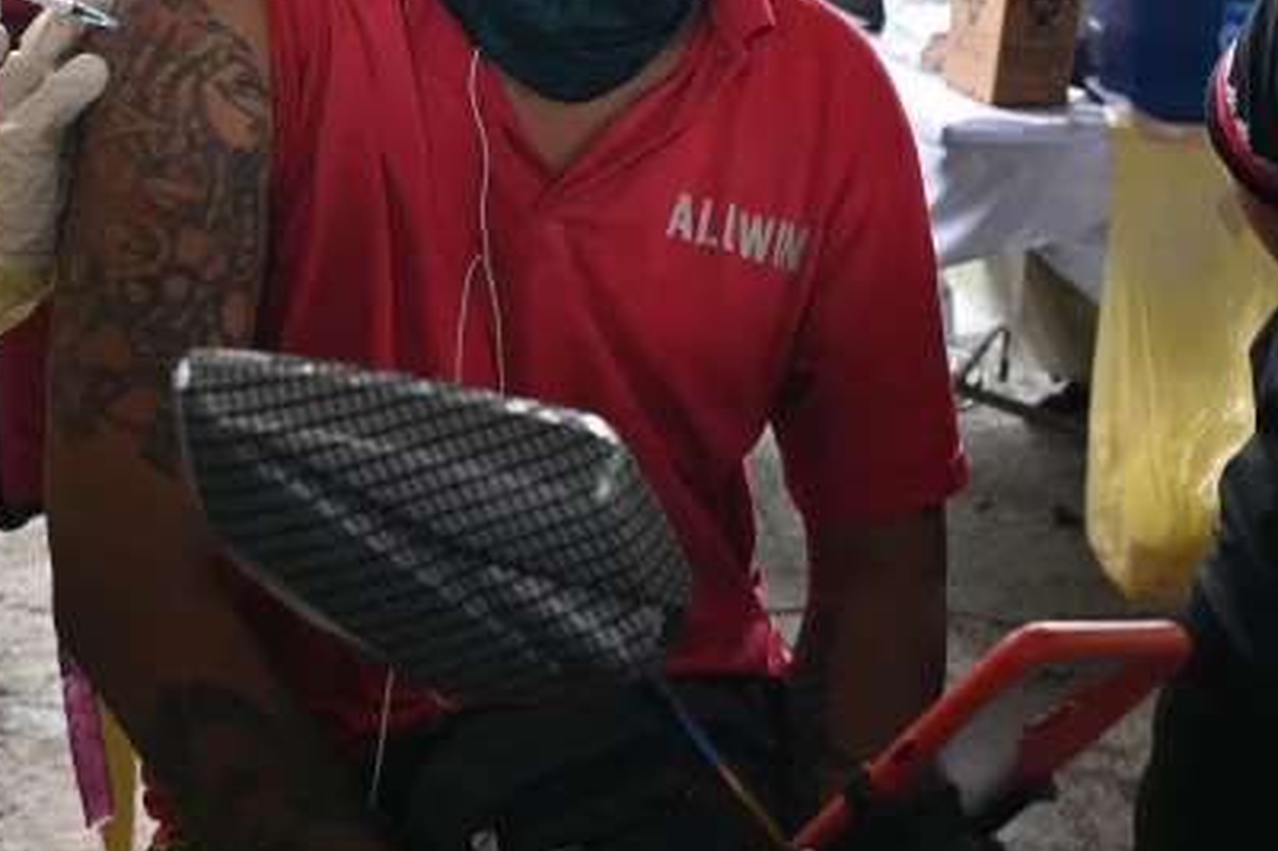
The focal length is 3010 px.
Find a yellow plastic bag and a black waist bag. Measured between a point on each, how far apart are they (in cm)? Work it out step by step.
Yellow plastic bag: pixel (1168, 358), depth ~ 275.8 cm
Black waist bag: pixel (597, 836), depth ~ 123.8 cm
Difference across the image ~ 50.8 cm
Depth difference = 275.8 - 123.8 = 152.0 cm
Total distance = sqrt(difference across the image**2 + depth difference**2) = sqrt(50.8**2 + 152.0**2) = 160.3 cm
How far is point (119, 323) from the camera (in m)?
1.267
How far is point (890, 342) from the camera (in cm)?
138.2
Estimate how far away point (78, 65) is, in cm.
125.8
